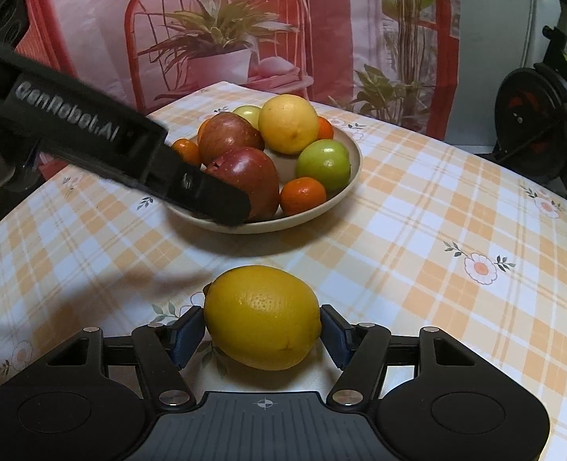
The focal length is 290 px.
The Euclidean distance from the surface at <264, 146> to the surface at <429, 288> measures 192 mm.
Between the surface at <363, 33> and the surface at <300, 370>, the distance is 757 mm.
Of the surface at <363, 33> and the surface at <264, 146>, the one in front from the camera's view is the surface at <264, 146>.
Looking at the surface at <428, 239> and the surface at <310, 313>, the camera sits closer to the surface at <310, 313>.
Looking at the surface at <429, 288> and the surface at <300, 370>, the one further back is the surface at <429, 288>.
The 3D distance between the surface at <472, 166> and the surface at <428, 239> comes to 157 mm.
